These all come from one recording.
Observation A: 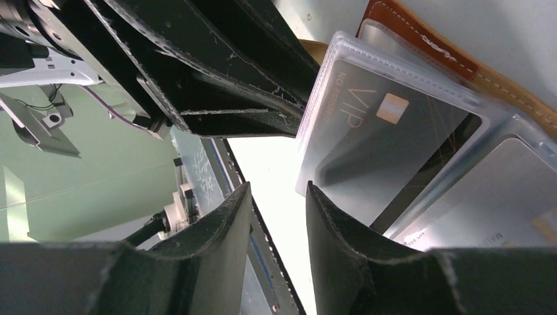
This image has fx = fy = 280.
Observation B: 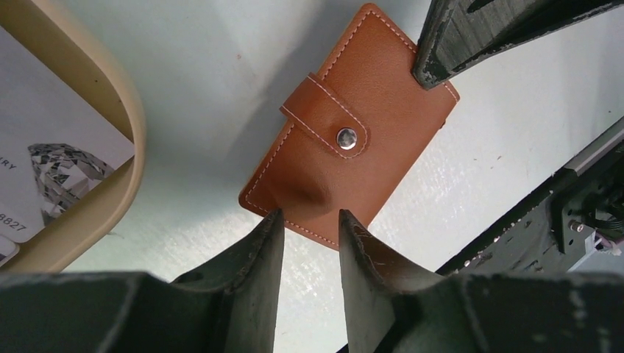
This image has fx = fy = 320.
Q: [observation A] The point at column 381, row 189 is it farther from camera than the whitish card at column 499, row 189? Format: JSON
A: {"answer": true}
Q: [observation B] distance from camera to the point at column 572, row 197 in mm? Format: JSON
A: {"answer_mm": 271}
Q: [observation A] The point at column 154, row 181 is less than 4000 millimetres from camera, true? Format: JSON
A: {"answer": true}
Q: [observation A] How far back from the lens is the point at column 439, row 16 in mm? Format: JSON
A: {"answer_mm": 107}
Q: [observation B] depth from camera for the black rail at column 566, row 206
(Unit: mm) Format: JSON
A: {"answer_mm": 271}
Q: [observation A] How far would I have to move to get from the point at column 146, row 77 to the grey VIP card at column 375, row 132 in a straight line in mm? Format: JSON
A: {"answer_mm": 96}
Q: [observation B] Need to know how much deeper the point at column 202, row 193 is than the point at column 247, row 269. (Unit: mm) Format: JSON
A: {"answer_mm": 70}
